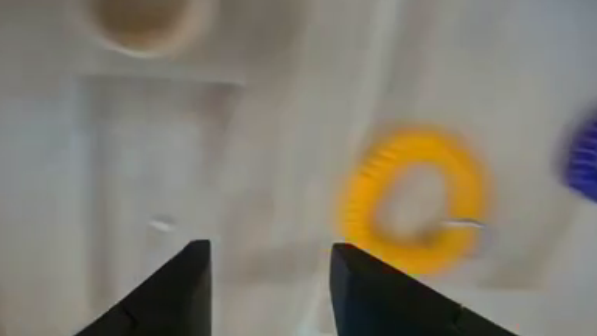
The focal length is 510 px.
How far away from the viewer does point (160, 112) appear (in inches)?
5.80

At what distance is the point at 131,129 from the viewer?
0.483 ft

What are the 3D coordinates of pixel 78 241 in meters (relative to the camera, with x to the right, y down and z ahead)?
(-0.073, 0.025, 0.159)

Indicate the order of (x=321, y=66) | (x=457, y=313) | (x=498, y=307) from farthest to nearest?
1. (x=498, y=307)
2. (x=321, y=66)
3. (x=457, y=313)

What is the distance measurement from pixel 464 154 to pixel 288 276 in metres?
0.074

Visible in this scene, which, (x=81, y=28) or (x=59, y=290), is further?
(x=59, y=290)

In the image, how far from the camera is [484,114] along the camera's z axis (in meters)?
0.174

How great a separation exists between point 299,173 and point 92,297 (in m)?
0.085

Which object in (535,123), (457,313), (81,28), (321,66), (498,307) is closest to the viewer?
(457,313)

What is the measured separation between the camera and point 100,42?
0.122 m

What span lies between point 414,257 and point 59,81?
0.136m

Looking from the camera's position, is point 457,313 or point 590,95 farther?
point 590,95

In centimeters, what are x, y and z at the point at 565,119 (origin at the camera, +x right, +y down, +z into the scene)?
(8.8, -1.6, 18.2)

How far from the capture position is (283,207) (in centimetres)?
17.2

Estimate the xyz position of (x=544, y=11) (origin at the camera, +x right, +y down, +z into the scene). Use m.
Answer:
(0.073, -0.047, 0.164)

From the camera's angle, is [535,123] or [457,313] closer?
[457,313]

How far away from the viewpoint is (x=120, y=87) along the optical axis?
141mm

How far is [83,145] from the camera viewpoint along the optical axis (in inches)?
5.73

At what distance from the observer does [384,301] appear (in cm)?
8.0

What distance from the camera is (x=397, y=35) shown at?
0.509 ft

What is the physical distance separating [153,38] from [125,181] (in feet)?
0.160

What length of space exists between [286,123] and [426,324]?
0.096 meters
